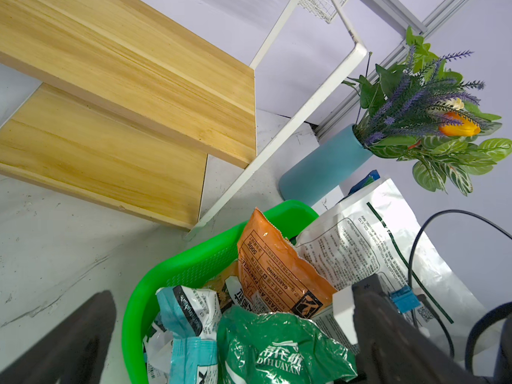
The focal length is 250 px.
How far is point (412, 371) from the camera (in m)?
0.071
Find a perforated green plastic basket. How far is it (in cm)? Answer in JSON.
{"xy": [190, 268], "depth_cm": 31.5}
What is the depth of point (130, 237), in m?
0.379
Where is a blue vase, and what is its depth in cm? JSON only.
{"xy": [327, 166], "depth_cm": 52.4}
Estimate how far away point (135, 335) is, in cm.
23.8
